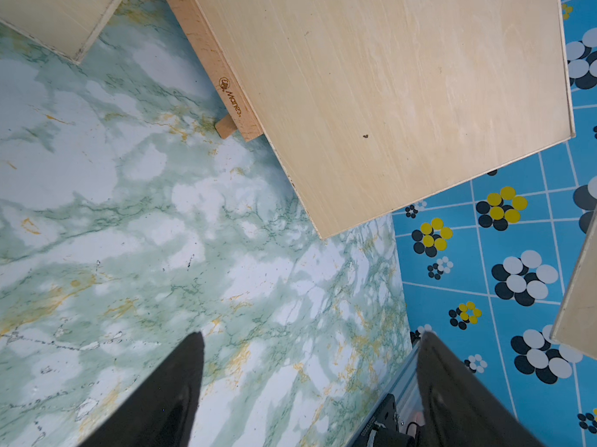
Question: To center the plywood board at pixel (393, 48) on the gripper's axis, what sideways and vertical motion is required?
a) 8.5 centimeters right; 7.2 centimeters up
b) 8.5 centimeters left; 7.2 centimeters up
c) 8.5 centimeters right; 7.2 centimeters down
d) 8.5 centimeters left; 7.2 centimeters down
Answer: a

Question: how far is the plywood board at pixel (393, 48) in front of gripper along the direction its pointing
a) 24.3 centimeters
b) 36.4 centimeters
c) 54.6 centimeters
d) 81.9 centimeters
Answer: a

